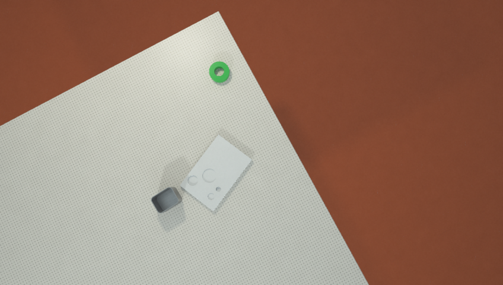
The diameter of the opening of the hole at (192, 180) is 1.3in.
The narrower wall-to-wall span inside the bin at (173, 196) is 2.1in.
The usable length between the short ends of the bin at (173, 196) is 2.7in.
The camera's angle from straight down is 6°.
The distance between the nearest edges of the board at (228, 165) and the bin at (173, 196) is 0.6in.
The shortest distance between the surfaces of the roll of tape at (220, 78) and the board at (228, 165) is 6.7in.
